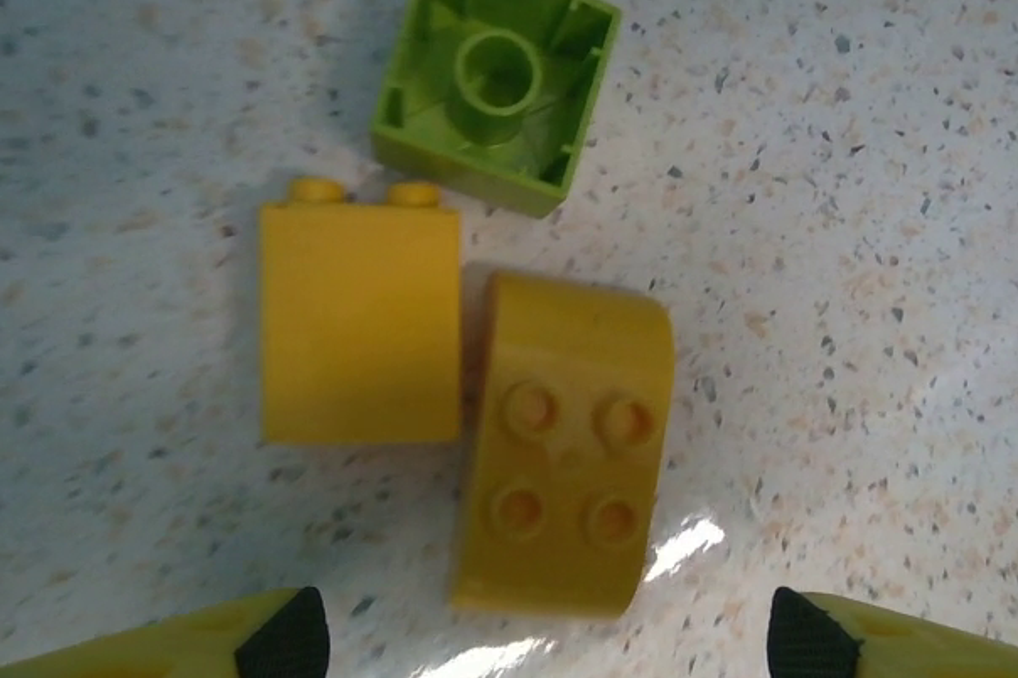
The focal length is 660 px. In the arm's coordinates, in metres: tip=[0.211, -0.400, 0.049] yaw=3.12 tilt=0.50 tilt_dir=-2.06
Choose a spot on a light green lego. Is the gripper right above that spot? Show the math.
Light green lego: pixel (494, 91)
Where the gripper would land: (525, 587)
Offset right in the picture ≈ -0.005 m
Offset up in the picture ≈ 0.083 m
Picture right, in the arm's axes = (cos(yaw), sin(yaw)) = (cos(3.12), sin(3.12)) = (-1.000, 0.022)
Picture up, in the arm's axes = (-sin(yaw), cos(yaw)) = (-0.022, -1.000)
Move = offset right × picture right + offset up × picture up = -0.005 × (-1.000, 0.022) + 0.083 × (-0.022, -1.000) = (0.003, -0.083) m
Target = tip + move = (0.211, -0.400) + (0.003, -0.083) = (0.214, -0.483) m
Distance to move = √(0.003² + (-0.083)²) = 0.083 m
Lined up (within 0.02 m)? 0.083 ≥ 0.02, so no
